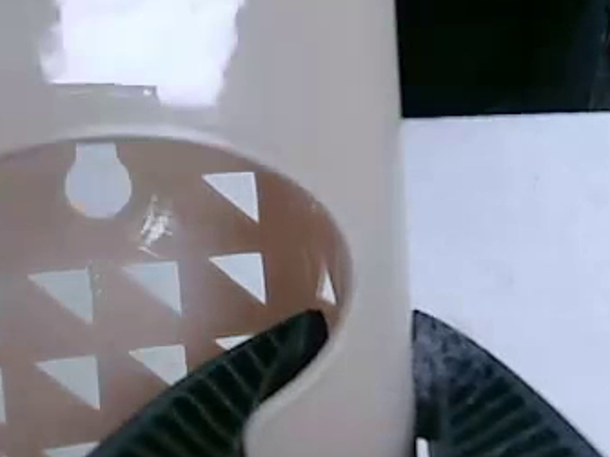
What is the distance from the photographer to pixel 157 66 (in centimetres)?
13.3

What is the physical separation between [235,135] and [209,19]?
0.02 meters

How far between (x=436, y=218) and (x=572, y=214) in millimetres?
57

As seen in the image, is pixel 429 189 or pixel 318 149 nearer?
pixel 318 149

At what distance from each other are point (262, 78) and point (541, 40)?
1.839 feet

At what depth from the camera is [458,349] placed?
12.0cm

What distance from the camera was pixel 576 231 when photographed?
327 millimetres

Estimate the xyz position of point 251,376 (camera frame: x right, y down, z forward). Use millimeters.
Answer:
(-7, 20, 115)

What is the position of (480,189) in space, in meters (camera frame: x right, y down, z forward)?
(0.075, -0.017, 0.347)

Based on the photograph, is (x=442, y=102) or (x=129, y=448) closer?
(x=129, y=448)

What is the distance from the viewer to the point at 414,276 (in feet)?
1.07

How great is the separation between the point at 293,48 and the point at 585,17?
0.56 m

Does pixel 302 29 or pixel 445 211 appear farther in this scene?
pixel 445 211

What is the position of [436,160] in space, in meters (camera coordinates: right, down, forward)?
(0.059, -0.030, 0.361)

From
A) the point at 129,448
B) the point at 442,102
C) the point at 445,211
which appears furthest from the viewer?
the point at 442,102

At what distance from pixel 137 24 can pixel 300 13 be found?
0.085ft

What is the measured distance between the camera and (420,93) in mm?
693

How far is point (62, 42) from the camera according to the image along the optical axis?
134 mm

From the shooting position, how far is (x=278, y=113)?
0.13 m

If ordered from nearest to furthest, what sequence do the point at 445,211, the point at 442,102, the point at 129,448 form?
1. the point at 129,448
2. the point at 445,211
3. the point at 442,102

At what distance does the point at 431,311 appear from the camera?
31.8cm

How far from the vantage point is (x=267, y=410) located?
109mm

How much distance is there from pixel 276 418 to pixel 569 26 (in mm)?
594
